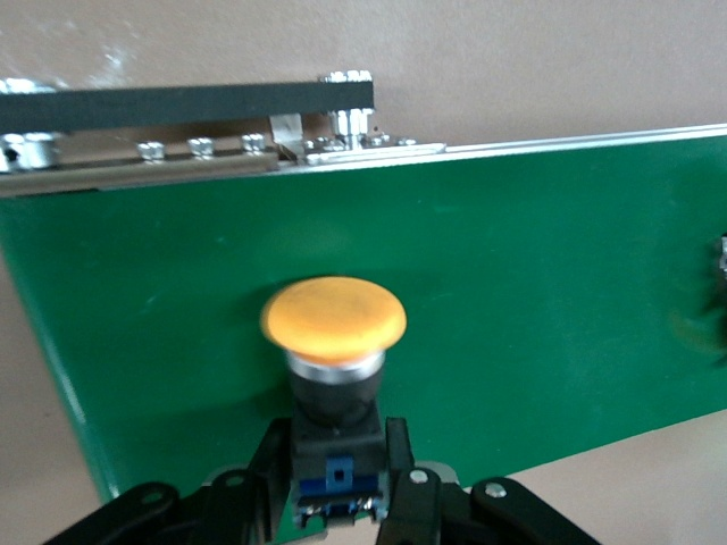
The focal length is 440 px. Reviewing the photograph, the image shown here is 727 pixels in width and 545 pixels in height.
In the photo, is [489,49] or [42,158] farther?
[489,49]

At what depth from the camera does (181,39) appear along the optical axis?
6.64 inches

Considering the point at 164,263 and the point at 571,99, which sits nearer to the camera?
the point at 164,263

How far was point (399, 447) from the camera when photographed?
0.136 metres

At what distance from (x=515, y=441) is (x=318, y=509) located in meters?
0.108

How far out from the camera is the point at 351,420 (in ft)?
0.411

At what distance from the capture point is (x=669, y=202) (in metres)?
0.179

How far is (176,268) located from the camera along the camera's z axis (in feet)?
0.431

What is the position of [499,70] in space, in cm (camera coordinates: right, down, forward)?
(6.3, -9.9, 21.0)

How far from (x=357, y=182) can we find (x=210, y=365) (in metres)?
0.077

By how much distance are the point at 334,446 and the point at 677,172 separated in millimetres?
170

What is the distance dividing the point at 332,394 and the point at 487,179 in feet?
0.290

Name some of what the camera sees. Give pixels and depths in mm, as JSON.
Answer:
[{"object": "yellow-capped button", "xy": [334, 315], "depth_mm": 119}]

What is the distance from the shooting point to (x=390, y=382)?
167 millimetres

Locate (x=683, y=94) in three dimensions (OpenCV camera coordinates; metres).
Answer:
(0.178, -0.103, 0.245)

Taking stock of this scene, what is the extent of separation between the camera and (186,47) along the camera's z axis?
170mm

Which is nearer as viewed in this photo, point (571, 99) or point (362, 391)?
point (362, 391)

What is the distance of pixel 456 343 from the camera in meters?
0.170
